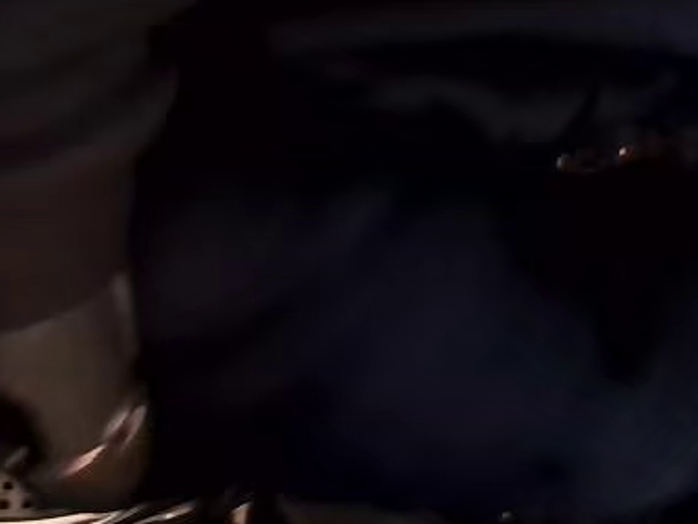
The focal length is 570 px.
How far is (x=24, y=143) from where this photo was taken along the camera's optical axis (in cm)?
6.1

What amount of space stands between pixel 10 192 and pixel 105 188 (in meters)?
0.012

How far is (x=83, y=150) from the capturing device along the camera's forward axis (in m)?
0.066

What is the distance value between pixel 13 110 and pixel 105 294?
1.49 inches

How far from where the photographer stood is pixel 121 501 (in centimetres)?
11.4

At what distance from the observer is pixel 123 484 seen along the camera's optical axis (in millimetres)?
111

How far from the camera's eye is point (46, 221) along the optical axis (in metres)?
0.070

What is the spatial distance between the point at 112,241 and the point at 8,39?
0.035 m

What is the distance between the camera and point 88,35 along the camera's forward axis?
0.191ft

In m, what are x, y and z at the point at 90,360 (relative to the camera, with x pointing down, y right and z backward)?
(0.017, -0.044, -0.093)

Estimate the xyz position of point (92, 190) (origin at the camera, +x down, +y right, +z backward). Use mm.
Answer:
(-9, -33, -71)

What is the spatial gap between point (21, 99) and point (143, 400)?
65mm

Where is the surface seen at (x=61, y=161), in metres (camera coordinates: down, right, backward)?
(-0.012, -0.034, -0.065)

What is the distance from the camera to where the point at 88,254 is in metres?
0.080

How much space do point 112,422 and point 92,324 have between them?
0.024 meters

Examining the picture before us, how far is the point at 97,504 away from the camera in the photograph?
0.367 feet

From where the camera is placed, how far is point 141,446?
0.108 m
